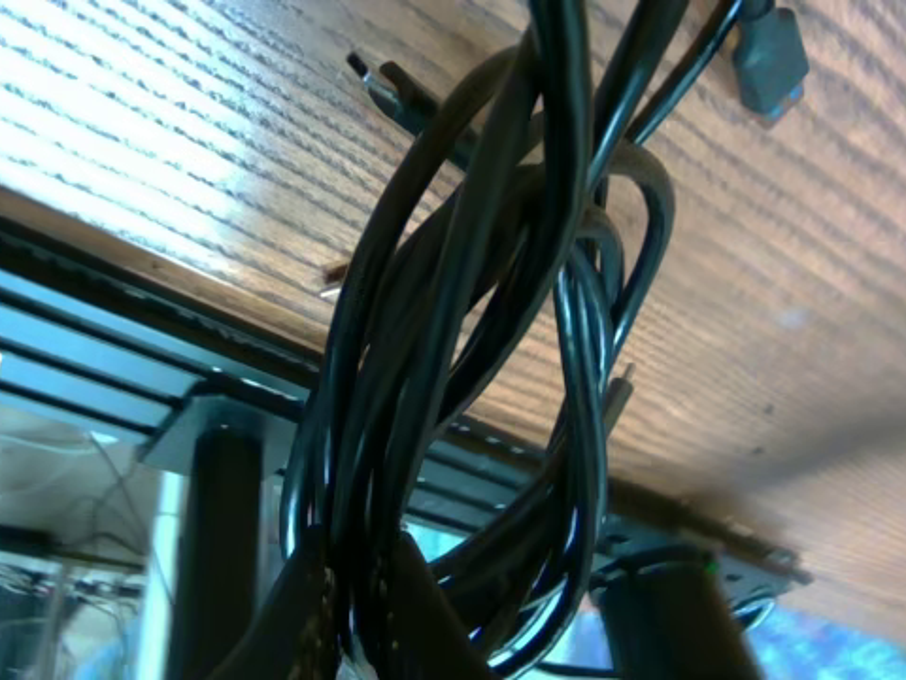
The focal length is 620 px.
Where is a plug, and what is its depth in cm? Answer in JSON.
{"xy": [769, 55], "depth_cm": 15.2}
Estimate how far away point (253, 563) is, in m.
0.192
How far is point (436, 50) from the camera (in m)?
0.149
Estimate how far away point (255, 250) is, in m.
0.189
